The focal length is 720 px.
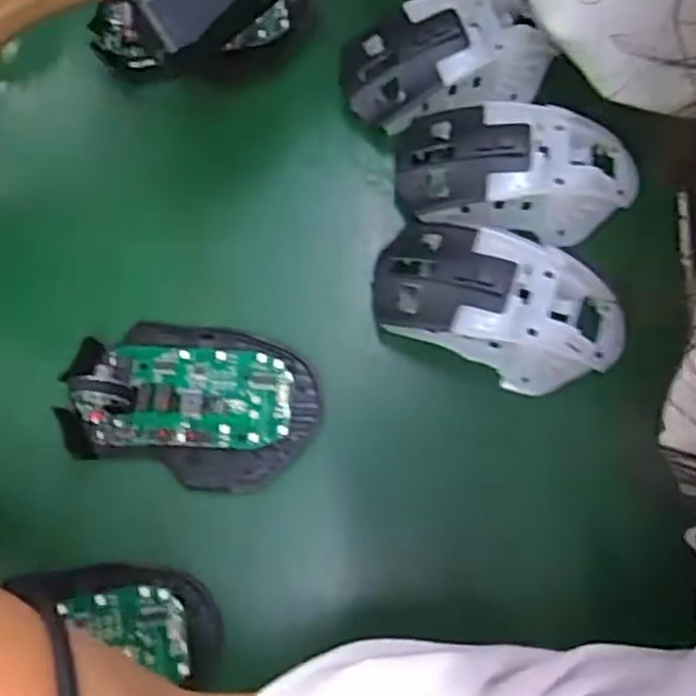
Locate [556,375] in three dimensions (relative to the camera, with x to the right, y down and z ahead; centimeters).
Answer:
(9.5, 1.3, 32.7)

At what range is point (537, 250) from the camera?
0.321 meters

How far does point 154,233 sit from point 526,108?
9.04 inches

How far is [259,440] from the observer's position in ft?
1.049

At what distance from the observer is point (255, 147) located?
1.412 ft

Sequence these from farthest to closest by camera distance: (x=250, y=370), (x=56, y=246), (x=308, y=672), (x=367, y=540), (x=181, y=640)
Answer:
(x=56, y=246), (x=367, y=540), (x=250, y=370), (x=181, y=640), (x=308, y=672)

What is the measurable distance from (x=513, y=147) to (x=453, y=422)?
0.162 metres

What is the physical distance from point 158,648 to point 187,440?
0.087m

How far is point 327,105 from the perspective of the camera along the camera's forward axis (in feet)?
1.382

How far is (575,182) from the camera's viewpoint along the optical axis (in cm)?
33.0

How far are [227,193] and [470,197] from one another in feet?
0.559

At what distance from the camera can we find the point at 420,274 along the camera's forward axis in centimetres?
32.7

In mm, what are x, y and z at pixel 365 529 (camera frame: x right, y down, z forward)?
(9, 96, 379)

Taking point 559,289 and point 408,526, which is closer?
point 559,289

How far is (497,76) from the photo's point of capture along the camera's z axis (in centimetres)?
36.5

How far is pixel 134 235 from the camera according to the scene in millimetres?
436

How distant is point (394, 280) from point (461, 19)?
139 mm

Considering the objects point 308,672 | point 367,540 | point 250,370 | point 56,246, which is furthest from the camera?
point 56,246

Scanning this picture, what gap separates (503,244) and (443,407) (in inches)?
5.07

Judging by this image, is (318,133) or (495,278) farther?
(318,133)

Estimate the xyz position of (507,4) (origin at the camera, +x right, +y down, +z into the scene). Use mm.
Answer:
(81, -175, 366)

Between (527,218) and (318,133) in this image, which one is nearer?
(527,218)

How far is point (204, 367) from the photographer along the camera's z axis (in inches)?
13.04
